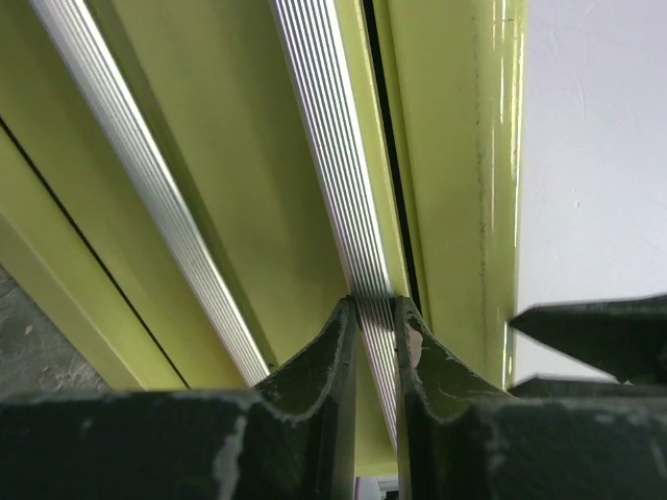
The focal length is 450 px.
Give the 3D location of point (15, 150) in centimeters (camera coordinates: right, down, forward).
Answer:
(-9.7, -3.1, 14.8)

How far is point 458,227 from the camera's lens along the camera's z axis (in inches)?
4.97

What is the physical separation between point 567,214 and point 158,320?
1.959ft

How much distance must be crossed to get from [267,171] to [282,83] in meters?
0.025

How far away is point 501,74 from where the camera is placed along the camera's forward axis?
0.322ft

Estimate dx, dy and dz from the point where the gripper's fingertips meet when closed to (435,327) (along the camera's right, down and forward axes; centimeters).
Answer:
(2.0, 0.7, 0.1)

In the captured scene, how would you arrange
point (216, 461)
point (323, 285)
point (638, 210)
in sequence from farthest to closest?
point (638, 210)
point (323, 285)
point (216, 461)

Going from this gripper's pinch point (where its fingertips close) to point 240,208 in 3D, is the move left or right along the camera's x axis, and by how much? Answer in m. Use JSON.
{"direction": "left", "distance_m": 0.041}

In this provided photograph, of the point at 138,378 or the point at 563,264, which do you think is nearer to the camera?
the point at 138,378

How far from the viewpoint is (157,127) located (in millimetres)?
124

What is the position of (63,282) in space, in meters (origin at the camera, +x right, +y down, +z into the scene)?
(-0.095, 0.012, 0.169)

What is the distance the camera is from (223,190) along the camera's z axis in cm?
13.4

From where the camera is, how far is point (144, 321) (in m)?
0.185

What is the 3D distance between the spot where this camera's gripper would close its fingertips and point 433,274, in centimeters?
2.3

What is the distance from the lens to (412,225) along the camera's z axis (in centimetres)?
12.9

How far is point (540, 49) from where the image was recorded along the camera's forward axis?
22.01 inches

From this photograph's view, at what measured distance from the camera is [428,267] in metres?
0.136

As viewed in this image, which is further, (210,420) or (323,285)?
(323,285)

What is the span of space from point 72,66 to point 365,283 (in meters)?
0.092

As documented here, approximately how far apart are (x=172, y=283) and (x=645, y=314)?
16.6 centimetres

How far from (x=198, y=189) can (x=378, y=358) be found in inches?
3.12

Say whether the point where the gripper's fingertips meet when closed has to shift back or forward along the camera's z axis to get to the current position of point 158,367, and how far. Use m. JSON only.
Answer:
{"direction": "forward", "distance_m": 0.052}

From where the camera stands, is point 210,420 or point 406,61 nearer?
point 210,420

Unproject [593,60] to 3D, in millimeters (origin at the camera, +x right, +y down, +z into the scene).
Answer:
(338, -247, 551)

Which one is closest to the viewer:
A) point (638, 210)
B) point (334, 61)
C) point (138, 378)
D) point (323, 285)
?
point (334, 61)

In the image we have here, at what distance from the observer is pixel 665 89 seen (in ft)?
1.785

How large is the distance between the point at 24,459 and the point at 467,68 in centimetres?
10.0
